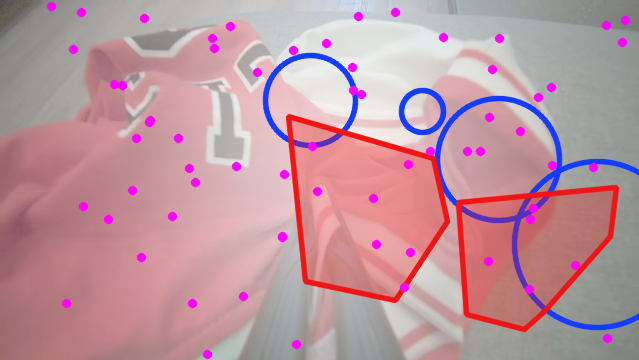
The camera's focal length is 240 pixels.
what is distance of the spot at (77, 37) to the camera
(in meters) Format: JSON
{"estimate_m": 0.927}
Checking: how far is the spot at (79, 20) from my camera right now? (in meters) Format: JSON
{"estimate_m": 0.956}
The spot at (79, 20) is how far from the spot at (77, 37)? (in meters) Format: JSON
{"estimate_m": 0.105}
